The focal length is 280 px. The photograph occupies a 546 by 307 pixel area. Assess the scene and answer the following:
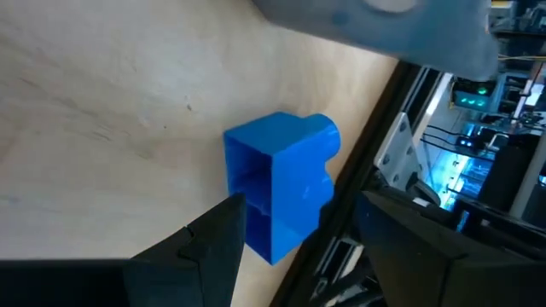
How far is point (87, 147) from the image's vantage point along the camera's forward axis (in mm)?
85

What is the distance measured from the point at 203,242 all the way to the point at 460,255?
57 mm

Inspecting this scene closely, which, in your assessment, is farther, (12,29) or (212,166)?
(212,166)

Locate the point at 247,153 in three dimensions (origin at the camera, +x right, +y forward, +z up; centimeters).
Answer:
(-1.1, 11.9, 0.1)

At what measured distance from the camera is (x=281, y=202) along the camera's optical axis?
122 millimetres

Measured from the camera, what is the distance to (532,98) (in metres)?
3.37

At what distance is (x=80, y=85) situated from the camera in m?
0.08

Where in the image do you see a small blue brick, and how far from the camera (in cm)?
[280,184], 11.7 cm

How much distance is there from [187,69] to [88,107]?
3.4cm

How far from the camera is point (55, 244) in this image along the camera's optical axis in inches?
3.47

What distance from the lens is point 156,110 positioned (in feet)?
0.32

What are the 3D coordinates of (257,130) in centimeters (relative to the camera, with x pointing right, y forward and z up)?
(-0.8, 12.6, 1.2)

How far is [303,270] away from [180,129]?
16.1 centimetres

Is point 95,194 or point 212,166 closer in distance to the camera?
point 95,194

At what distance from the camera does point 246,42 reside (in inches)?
4.50

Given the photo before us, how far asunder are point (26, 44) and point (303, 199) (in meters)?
0.11

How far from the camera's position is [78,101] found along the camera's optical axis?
0.08 metres

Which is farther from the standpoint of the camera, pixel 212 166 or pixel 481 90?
pixel 481 90
